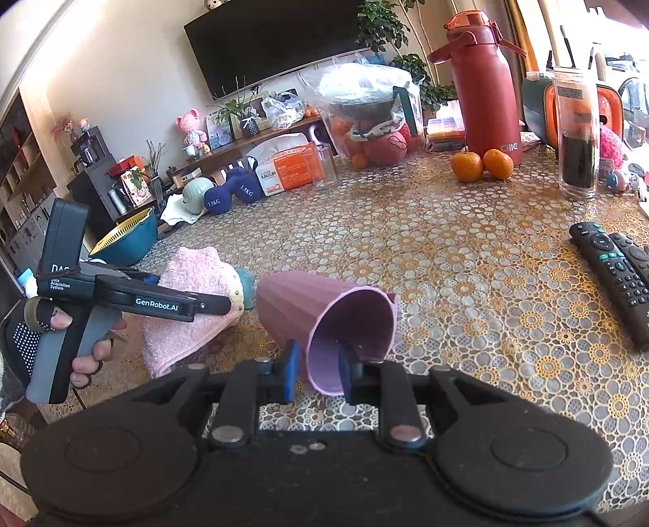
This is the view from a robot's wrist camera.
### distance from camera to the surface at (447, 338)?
0.215 metres

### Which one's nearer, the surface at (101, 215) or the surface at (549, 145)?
the surface at (549, 145)

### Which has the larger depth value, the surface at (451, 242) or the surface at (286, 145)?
the surface at (286, 145)

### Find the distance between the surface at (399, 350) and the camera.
0.223 metres

